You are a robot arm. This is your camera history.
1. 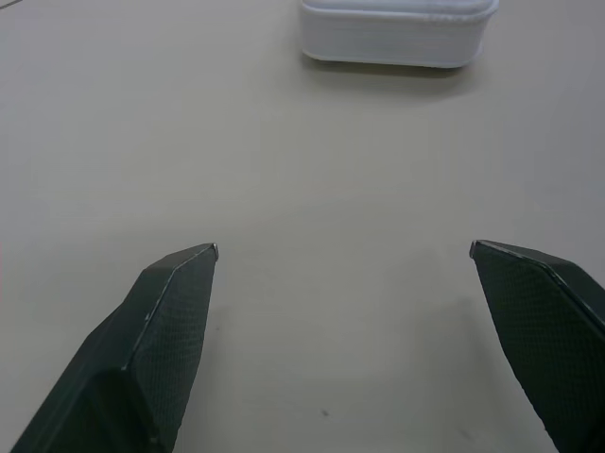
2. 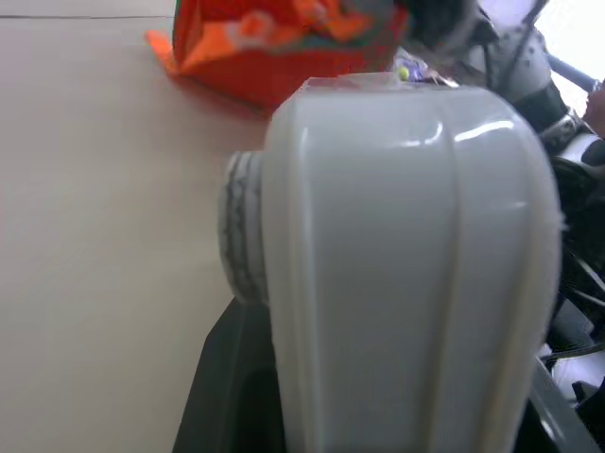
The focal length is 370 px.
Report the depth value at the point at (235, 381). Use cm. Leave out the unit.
5.8
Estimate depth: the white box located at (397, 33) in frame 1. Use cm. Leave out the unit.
15.1
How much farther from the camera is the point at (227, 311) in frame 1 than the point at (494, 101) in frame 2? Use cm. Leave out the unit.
4.7
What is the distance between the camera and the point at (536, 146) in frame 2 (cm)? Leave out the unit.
5.7
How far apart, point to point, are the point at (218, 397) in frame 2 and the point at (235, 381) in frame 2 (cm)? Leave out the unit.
0.3
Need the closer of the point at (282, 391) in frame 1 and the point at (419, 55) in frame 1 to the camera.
point at (282, 391) in frame 1
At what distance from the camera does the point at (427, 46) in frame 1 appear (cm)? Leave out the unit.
15.4
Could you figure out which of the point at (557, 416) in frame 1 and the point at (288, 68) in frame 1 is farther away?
point at (288, 68) in frame 1
